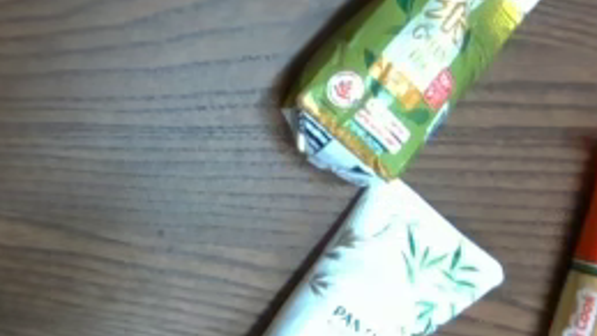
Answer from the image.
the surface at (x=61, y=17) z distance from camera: 32.4 cm
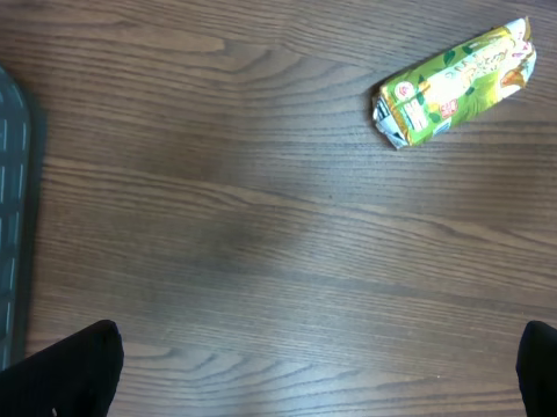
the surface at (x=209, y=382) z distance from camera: 37.4 cm
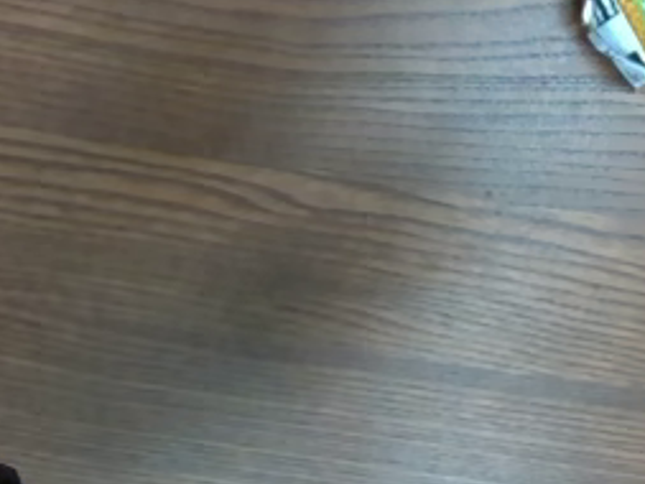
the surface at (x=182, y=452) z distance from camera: 37.0 cm
